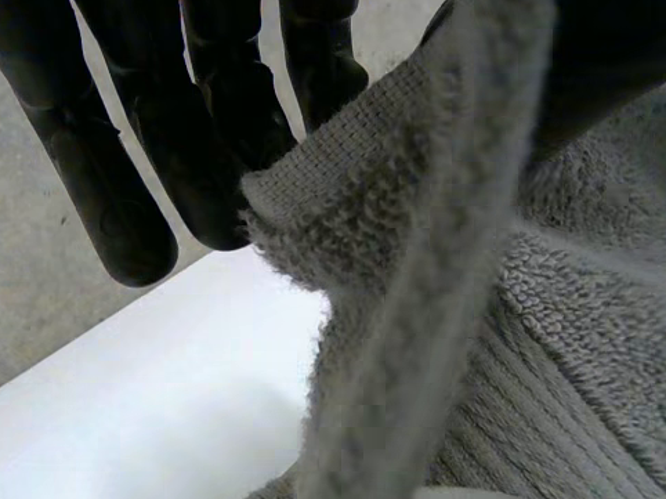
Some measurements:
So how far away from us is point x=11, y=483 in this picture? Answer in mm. 335 mm.
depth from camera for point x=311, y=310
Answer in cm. 37.0 cm.
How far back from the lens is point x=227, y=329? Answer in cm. 39.5 cm.
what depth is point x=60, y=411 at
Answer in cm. 39.2 cm.
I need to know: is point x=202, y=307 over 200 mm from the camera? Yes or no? Yes.
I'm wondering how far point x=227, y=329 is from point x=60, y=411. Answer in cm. 14.3 cm.
